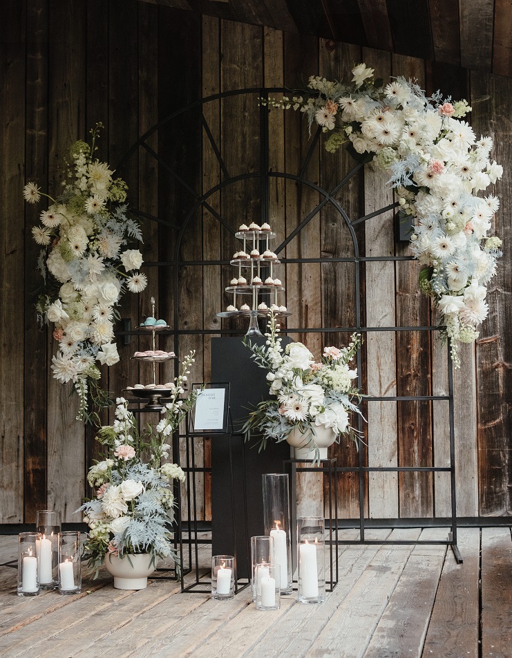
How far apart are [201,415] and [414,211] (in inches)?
60.4

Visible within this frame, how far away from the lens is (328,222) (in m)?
4.57

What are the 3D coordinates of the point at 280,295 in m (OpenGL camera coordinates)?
(0.15, 0.20, -4.56)

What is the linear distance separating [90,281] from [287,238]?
1.07 meters

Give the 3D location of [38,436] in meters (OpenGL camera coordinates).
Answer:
(-1.31, -0.65, -4.68)

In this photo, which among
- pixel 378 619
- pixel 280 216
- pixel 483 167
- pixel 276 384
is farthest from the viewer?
pixel 280 216

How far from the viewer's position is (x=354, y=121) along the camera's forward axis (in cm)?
403

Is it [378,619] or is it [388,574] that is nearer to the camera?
[378,619]

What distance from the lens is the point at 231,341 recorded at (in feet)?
11.6

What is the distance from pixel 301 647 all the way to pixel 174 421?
4.30 ft

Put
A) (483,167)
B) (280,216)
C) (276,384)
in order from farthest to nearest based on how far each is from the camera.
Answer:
(280,216) → (483,167) → (276,384)

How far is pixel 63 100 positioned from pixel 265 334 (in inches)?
92.1

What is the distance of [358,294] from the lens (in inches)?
158

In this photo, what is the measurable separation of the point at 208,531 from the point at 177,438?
1199 mm

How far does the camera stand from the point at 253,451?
3492 millimetres

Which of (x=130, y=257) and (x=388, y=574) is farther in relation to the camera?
(x=130, y=257)

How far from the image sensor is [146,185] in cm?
468

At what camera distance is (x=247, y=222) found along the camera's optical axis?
15.1 ft

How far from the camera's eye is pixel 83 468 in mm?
4633

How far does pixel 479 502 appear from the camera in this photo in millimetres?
4430

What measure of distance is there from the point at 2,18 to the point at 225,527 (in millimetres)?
3444

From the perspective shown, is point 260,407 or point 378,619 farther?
point 260,407

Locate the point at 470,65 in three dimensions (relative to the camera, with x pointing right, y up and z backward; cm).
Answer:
(122, 150, -444)
